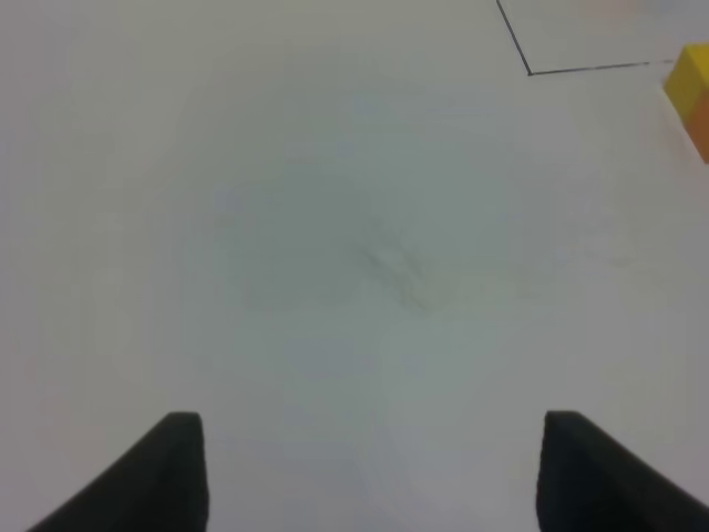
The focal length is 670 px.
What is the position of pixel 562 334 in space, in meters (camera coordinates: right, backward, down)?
(0.120, -0.389, 0.041)

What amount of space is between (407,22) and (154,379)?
0.34m

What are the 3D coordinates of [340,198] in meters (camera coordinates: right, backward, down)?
(-0.008, -0.445, -0.042)

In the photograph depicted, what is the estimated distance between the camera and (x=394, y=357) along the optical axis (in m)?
0.38

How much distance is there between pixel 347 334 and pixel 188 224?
130 mm

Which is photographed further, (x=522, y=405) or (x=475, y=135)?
(x=475, y=135)

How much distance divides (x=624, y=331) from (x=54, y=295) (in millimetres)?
334

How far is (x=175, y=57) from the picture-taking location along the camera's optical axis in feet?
1.72

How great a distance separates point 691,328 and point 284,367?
234 mm

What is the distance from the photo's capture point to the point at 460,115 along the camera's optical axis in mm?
487

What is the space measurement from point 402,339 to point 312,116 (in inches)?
7.42

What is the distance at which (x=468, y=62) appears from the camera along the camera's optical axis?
0.52 metres

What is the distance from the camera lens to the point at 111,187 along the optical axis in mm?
451

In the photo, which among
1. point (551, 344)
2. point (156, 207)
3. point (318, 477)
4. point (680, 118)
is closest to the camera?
point (318, 477)

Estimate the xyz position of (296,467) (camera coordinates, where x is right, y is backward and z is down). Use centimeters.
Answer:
(-2.9, -34.7, 10.5)

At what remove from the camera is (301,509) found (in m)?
0.34

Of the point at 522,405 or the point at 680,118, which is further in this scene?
the point at 680,118

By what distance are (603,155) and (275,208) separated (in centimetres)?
22.6

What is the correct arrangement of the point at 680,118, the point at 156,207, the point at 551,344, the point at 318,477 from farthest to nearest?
1. the point at 680,118
2. the point at 156,207
3. the point at 551,344
4. the point at 318,477

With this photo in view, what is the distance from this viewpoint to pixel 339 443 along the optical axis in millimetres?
354

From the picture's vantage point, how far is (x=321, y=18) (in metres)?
0.55

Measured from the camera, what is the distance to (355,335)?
1.277 feet

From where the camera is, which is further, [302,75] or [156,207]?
[302,75]
